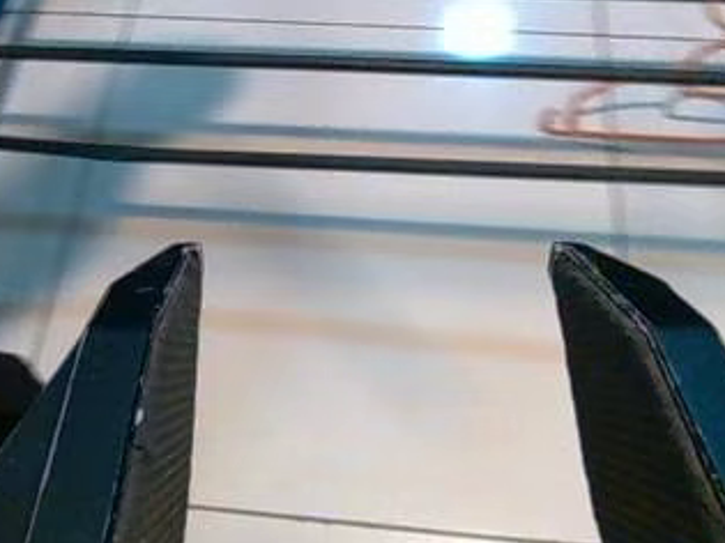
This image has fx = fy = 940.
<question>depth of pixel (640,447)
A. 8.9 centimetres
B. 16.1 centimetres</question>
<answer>A.</answer>
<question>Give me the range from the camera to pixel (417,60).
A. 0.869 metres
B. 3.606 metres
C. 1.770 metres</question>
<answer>A.</answer>
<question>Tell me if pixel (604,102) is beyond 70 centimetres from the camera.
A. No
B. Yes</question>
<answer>B.</answer>
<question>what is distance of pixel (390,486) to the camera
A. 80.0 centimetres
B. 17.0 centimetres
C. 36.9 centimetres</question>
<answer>A.</answer>
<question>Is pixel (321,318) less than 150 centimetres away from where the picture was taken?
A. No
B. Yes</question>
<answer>B.</answer>
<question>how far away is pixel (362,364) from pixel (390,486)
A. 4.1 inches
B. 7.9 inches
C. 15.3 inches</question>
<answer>A.</answer>
